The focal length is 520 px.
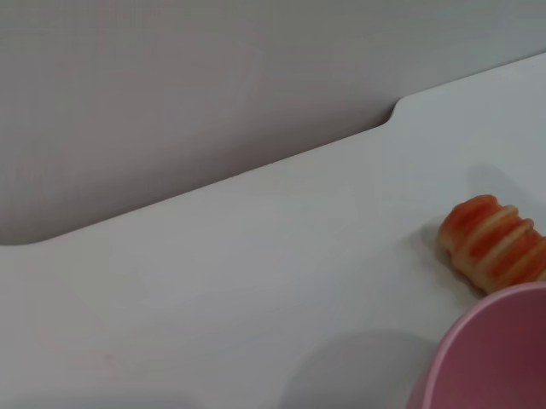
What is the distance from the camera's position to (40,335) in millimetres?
272

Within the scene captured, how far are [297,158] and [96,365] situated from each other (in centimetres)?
22.0

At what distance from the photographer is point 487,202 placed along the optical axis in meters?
0.34

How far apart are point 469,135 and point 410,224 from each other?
0.485 ft

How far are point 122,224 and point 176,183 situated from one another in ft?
0.22

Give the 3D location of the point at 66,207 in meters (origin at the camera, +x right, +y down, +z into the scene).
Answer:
(-0.131, 0.001, 0.340)

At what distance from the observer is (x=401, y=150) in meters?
0.44

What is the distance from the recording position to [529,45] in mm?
600

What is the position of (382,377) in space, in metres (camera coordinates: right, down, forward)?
(0.064, 0.095, 0.290)

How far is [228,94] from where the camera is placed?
35.9cm

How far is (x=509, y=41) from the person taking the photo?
561 mm

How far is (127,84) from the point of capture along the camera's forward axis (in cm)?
30.3

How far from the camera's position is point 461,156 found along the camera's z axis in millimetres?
453

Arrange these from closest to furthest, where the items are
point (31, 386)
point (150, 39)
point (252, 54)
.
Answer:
point (31, 386) < point (150, 39) < point (252, 54)

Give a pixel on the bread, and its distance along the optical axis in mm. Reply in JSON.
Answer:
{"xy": [494, 243], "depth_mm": 328}

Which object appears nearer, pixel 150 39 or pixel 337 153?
pixel 150 39

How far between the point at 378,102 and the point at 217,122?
7.25 inches

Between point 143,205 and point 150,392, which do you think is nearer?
point 150,392
